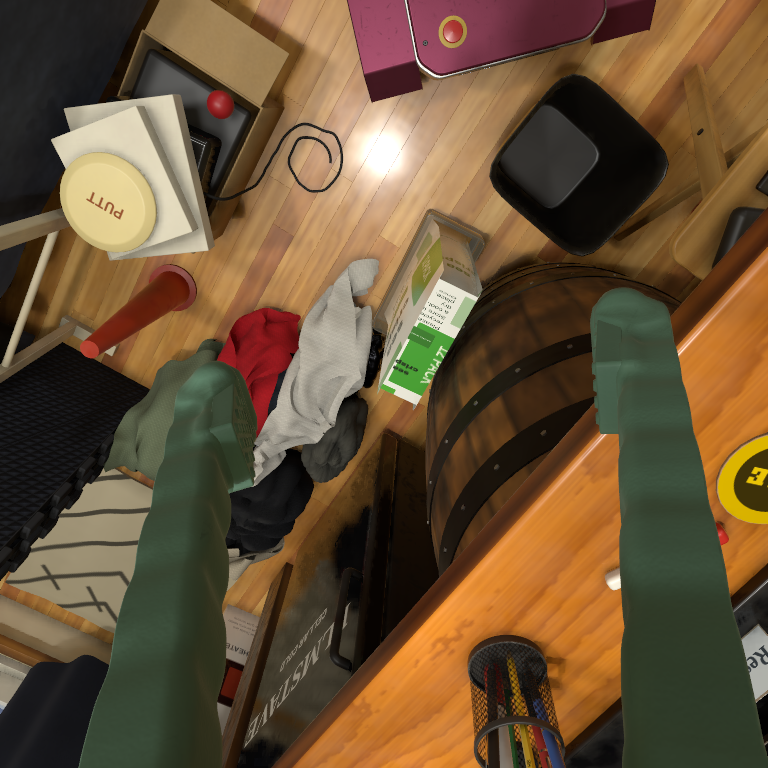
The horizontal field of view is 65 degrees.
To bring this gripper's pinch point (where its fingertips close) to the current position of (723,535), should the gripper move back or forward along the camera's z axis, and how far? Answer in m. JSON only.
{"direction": "forward", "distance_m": 0.359}

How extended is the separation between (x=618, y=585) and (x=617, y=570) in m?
0.013

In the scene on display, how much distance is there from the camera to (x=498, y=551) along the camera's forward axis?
57.6cm

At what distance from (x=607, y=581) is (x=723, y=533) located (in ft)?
0.362

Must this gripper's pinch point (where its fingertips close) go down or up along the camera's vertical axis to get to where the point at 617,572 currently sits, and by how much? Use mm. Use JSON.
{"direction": "down", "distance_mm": 183}

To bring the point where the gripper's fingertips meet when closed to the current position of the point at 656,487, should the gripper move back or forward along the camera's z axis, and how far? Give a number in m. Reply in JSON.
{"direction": "back", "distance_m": 0.082}

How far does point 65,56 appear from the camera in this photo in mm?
1029

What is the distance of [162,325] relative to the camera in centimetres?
155.9

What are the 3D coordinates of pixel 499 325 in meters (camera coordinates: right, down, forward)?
(0.203, -0.103, 1.056)

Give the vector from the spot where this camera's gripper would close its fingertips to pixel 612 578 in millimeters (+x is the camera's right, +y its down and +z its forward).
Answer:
(206, 188, 393)

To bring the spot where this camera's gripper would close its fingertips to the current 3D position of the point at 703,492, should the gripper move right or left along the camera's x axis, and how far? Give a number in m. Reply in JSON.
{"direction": "right", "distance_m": 0.038}

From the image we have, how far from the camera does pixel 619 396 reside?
121mm

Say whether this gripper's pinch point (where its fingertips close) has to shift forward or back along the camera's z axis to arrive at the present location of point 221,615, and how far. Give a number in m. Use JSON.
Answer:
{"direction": "back", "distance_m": 0.074}

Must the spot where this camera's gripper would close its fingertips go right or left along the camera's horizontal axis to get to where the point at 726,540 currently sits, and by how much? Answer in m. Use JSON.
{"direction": "right", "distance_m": 0.295}

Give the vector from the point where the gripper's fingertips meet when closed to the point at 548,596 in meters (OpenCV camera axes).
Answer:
(0.154, 0.216, 0.422)

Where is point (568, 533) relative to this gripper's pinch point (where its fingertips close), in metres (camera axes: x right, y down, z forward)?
(0.163, 0.145, 0.388)

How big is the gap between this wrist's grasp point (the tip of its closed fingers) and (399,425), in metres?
1.474

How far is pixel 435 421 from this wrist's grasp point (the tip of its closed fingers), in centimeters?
89.1

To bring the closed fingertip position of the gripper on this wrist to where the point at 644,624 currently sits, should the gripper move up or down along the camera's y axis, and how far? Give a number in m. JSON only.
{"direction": "down", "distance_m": 0.033}
